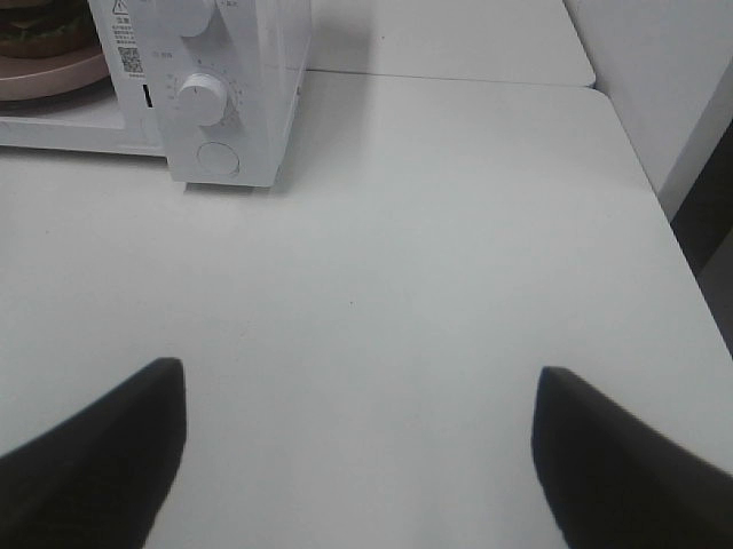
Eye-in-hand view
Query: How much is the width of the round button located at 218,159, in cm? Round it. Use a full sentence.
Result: The real-world width of the round button located at 218,159 is close to 3 cm.
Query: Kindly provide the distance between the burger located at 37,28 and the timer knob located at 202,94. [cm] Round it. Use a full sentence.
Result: From the burger located at 37,28 to the timer knob located at 202,94 it is 25 cm.
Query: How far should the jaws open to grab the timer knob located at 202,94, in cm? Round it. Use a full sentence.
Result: The width across the timer knob located at 202,94 works out to 4 cm.
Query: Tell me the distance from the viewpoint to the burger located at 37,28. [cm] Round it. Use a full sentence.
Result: The distance from the camera to the burger located at 37,28 is 56 cm.
